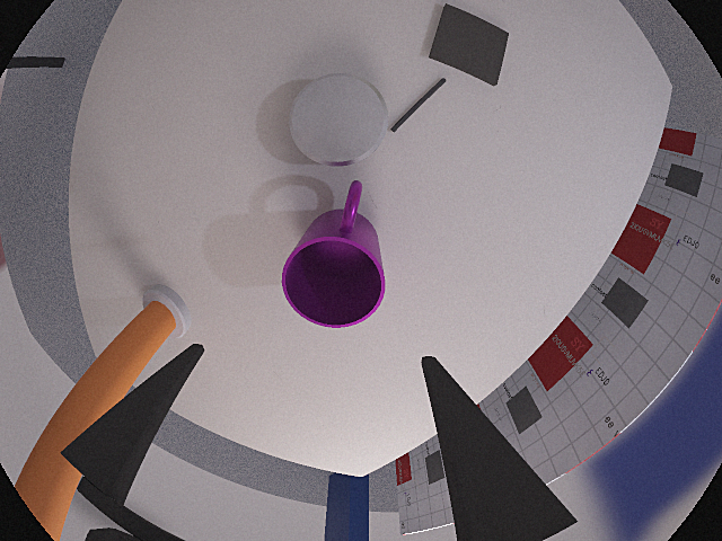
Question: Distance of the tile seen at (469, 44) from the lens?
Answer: 16.4 cm.

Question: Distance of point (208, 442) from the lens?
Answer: 182.2 cm.

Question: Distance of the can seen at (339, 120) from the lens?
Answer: 18.4 cm.

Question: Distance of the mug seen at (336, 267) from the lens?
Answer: 27.8 cm.

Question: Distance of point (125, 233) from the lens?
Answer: 26.1 cm.

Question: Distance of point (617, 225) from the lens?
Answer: 24.7 cm.

